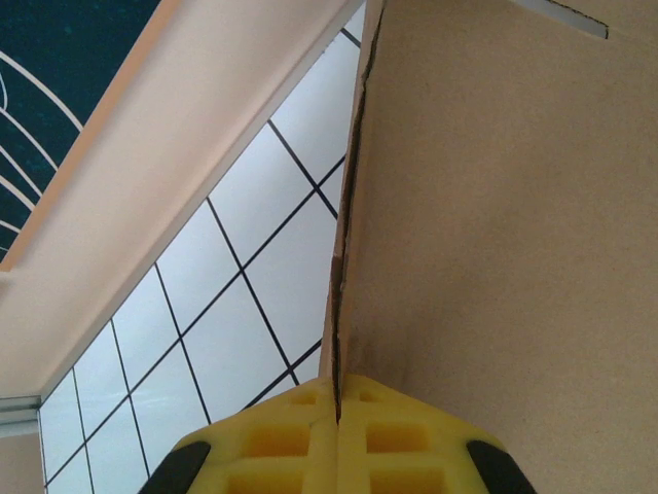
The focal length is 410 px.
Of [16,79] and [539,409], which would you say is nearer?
[539,409]

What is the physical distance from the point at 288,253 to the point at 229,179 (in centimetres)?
11.3

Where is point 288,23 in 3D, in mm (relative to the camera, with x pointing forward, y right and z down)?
(354, -34, -198)

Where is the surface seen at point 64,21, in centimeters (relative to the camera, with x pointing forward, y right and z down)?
(28.4, -18.5, -16.1)

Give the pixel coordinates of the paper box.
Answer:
(494, 226)

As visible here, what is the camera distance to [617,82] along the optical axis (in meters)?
0.196

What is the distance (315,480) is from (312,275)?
10.06 inches

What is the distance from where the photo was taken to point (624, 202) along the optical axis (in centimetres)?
18.2

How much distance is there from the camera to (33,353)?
0.516 metres

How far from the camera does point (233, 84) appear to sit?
373 mm

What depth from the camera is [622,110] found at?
192 mm

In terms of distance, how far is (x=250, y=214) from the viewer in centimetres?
36.5

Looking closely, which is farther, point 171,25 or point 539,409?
point 171,25

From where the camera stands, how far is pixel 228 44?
0.347 meters

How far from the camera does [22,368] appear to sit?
527mm

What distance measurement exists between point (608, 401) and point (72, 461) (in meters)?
0.538

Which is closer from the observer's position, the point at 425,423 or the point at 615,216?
the point at 425,423

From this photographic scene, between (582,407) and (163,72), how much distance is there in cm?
36.7
